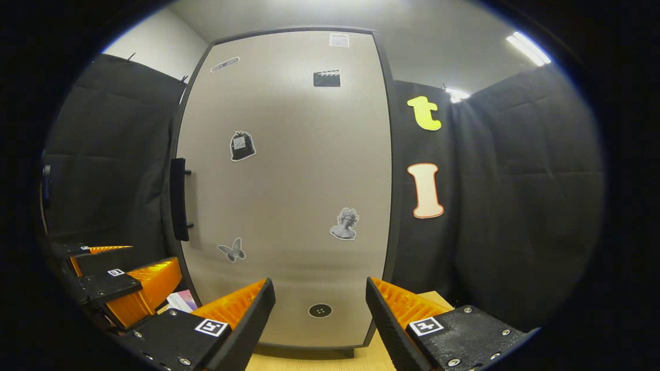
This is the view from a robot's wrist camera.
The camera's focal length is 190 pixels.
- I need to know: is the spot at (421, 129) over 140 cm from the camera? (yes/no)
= No.
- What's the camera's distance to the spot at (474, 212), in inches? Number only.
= 24.8
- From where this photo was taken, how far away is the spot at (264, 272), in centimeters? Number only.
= 24.6
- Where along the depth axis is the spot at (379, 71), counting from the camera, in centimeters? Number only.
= 25.9
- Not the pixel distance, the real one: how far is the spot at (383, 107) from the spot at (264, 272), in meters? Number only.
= 0.337
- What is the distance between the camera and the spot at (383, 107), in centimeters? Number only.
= 25.8
